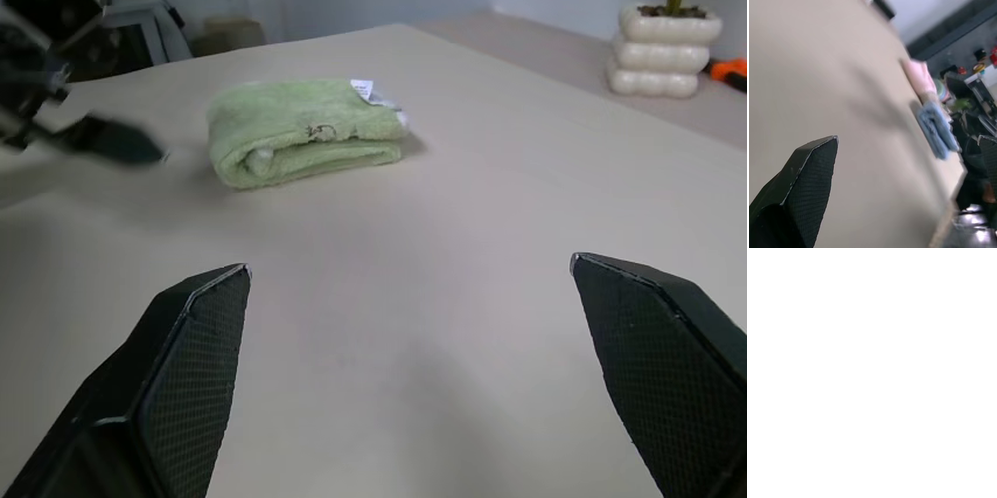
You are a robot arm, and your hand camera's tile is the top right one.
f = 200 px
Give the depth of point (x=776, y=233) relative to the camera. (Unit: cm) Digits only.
6

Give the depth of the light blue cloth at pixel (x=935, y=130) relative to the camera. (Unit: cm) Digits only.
51

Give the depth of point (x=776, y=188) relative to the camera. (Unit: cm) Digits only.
6

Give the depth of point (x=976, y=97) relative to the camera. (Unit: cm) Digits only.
31

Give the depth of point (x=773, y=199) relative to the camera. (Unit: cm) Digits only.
6

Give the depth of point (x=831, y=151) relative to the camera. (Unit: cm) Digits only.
10

